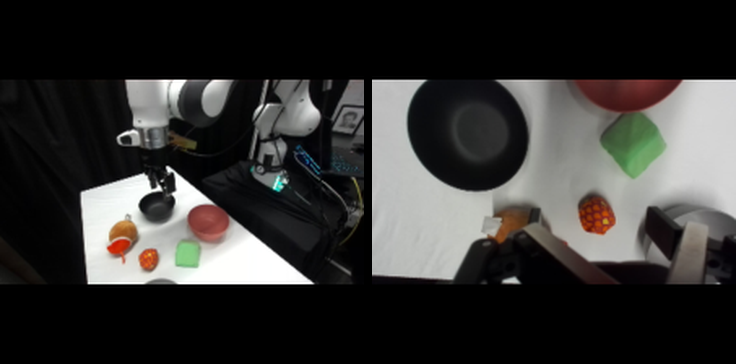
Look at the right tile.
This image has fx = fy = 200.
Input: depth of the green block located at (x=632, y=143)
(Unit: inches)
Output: 12.5 in
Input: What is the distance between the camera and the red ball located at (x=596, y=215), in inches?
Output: 13.7 in
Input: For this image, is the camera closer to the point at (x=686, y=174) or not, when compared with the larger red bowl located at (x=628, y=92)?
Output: nope
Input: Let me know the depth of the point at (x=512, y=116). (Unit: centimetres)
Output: 32.4 cm
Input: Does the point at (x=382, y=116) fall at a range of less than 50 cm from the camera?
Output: yep
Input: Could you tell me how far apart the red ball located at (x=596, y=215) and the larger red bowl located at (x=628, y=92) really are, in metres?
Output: 0.215 m
